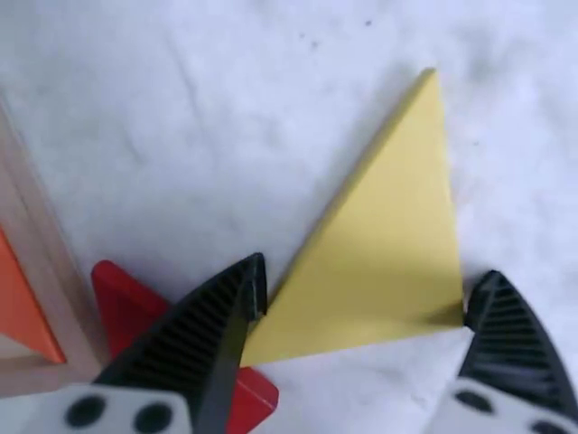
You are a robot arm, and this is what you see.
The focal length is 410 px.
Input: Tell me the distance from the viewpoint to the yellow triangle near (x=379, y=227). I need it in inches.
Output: I'd estimate 4.2 in.
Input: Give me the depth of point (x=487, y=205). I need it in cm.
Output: The depth is 10.4 cm.
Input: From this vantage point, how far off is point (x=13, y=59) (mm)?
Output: It's about 104 mm away.
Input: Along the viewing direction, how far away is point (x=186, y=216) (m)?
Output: About 0.115 m from the camera.
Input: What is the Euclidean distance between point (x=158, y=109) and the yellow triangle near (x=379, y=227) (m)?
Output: roughly 0.064 m
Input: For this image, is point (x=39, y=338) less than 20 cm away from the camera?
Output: yes
